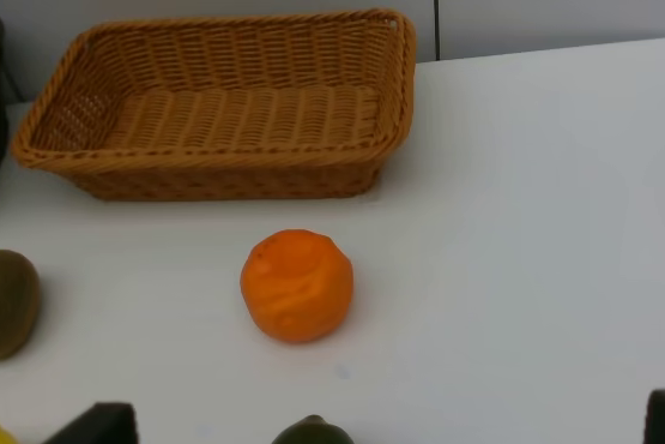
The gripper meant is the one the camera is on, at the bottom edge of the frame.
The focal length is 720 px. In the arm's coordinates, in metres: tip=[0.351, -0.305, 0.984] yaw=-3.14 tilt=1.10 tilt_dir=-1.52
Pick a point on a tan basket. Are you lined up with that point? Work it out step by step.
Tan basket: at (398, 90)
Spot straight below the gripper: below the image
Error right in the image ~ 0.002 m
Error up in the image ~ 0.381 m
Image right, in the arm's axes = (cos(yaw), sin(yaw)) = (cos(-3.14), sin(-3.14)) = (-1.000, -0.002)
Image up, in the arm's axes = (-sin(yaw), cos(yaw)) = (0.002, -1.000)
Move = error right * image right + error up * image up = 0.002 * (-1.000, -0.002) + 0.381 * (0.002, -1.000) = (-0.001, -0.381) m
Target = tip + move = (0.351, -0.305) + (-0.001, -0.381) = (0.350, -0.686) m
Length of the move = sqrt((-0.001)**2 + (-0.381)**2) = 0.381 m
Lined up (within 0.02 m)? 0.381 >= 0.02, so no
